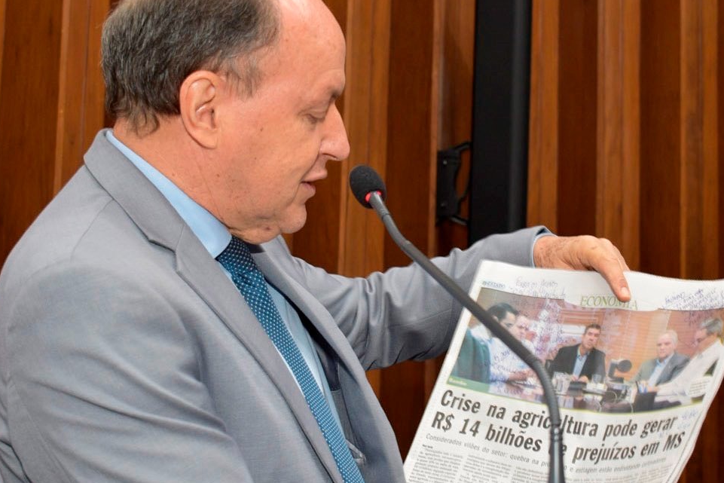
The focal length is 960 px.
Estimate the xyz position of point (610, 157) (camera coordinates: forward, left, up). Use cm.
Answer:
(330, -85, 29)

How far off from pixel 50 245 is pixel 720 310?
0.80m

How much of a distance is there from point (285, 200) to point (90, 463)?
436 millimetres

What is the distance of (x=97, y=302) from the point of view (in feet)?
3.12

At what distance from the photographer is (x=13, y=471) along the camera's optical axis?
1029 millimetres

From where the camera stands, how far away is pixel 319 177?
1268 mm

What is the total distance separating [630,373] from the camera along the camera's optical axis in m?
1.17

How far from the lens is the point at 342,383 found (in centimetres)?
135

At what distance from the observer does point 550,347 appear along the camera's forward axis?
1201 mm

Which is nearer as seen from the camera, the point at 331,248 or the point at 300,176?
the point at 300,176

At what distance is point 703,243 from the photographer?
334cm

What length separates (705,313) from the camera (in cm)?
119

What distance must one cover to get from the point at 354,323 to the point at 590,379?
0.52 m

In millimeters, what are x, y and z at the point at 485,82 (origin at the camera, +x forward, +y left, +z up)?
(2574, -329, 423)

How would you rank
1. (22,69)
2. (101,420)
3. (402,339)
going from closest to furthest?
1. (101,420)
2. (402,339)
3. (22,69)

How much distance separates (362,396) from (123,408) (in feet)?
1.60

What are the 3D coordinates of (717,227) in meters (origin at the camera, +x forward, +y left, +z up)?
(3.37, -1.25, 0.05)

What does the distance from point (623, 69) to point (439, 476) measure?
246 centimetres

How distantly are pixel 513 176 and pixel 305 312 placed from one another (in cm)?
128

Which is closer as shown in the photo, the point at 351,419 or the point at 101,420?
the point at 101,420

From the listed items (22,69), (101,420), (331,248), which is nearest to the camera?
(101,420)

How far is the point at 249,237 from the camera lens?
1.25m

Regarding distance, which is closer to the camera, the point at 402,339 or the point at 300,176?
the point at 300,176
